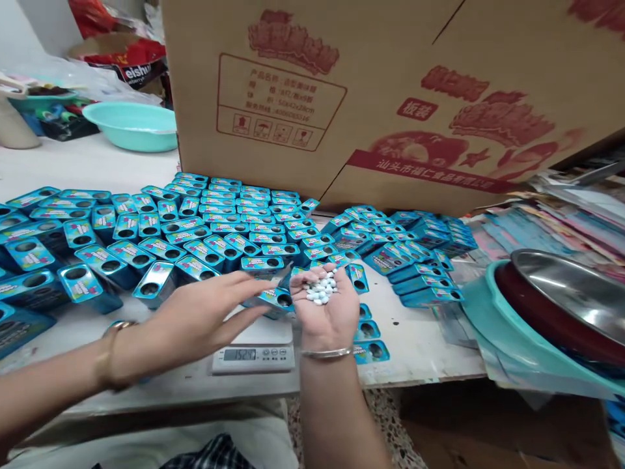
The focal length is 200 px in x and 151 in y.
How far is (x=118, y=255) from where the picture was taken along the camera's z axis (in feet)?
0.919

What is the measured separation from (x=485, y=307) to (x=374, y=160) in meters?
0.495

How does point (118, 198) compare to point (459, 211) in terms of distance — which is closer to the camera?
point (118, 198)

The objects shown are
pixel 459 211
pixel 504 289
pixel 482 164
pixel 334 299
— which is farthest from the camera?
pixel 459 211

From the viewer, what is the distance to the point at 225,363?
0.297 meters

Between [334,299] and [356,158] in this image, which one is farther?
[356,158]

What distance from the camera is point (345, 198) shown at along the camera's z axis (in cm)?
69.8

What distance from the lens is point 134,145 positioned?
0.590 metres

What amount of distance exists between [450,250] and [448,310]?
9.88 inches

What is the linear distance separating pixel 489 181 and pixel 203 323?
87.9cm

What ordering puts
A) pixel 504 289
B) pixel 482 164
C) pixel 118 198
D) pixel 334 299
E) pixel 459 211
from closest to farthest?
pixel 334 299 < pixel 118 198 < pixel 504 289 < pixel 482 164 < pixel 459 211

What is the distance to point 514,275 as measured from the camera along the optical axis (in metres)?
0.537

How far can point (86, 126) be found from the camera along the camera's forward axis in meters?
0.540

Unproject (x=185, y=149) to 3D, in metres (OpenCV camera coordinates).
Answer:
(-0.311, -0.274, 0.443)

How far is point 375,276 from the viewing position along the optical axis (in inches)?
23.37

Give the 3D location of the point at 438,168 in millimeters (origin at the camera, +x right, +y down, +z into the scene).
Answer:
(327, -237, 624)

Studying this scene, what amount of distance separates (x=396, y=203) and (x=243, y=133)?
1.785ft

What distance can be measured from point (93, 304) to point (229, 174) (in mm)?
473

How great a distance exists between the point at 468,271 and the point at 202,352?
76.6 cm

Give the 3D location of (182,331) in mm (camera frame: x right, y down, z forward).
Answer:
(-98, 97, 137)

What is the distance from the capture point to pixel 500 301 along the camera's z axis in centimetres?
46.4

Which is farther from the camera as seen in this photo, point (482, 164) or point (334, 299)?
point (482, 164)

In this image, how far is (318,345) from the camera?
0.771 feet
